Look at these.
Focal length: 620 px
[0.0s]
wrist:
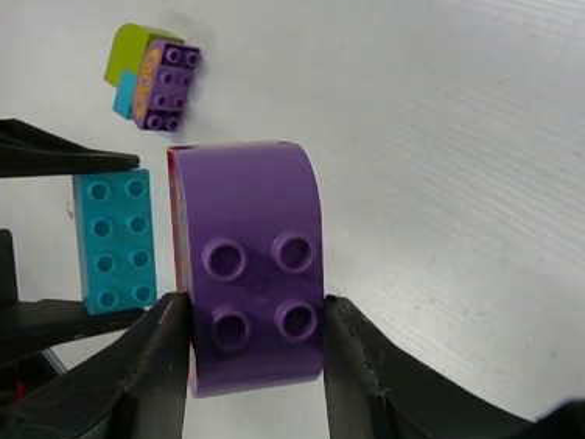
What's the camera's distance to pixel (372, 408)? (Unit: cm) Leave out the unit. 8.0
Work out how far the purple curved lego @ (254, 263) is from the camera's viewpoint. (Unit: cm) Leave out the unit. 13.7
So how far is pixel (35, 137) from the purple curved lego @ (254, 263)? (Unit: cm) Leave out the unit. 19.4
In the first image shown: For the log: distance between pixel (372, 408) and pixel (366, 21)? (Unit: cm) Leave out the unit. 29.2
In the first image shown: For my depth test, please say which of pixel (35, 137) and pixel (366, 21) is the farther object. pixel (366, 21)
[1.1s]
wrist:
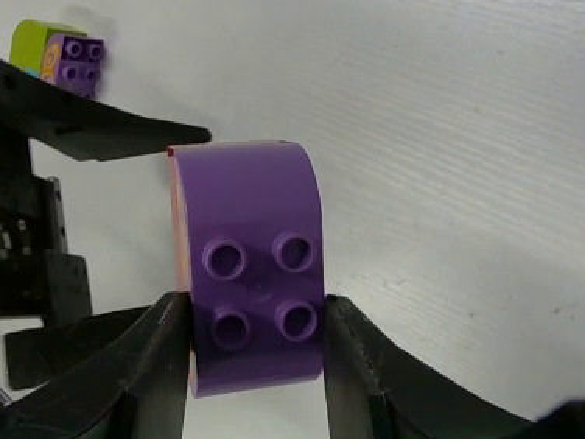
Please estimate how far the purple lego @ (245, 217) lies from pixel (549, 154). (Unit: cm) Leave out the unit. 16.8
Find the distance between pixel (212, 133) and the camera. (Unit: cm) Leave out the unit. 35.6
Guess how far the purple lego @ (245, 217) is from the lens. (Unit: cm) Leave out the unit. 13.7
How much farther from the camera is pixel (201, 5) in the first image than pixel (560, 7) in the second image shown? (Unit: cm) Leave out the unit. 17.2
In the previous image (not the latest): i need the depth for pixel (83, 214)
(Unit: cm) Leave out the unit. 26.1
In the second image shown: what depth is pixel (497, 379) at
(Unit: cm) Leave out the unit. 27.7
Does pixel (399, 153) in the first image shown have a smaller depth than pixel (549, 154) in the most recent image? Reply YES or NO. NO
